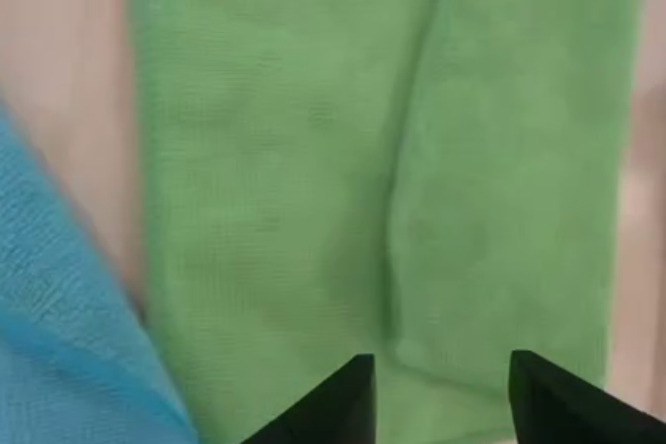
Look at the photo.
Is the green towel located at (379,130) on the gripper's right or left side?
Should be left.
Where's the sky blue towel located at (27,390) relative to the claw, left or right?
It's left for the sky blue towel located at (27,390).
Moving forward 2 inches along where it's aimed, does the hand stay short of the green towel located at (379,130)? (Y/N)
Y
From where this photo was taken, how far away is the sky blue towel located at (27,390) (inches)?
Looks like 5.3 inches.
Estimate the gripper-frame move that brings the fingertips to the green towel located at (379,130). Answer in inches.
The TCP reaches the green towel located at (379,130) after a tool-frame translation of 0.6 inches left, 1.8 inches up and 3.7 inches forward.
